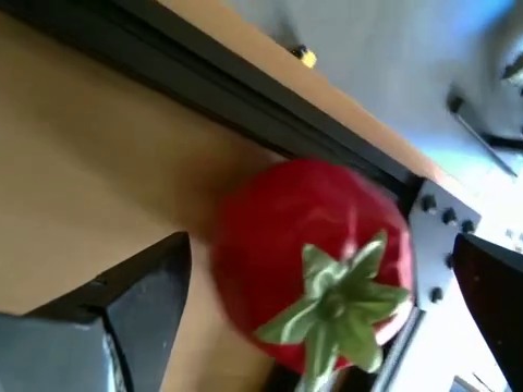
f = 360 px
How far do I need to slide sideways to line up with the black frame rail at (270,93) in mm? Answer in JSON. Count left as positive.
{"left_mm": 18}
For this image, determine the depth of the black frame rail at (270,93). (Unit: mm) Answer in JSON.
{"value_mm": 122}
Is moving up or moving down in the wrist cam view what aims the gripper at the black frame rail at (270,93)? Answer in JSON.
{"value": "up"}
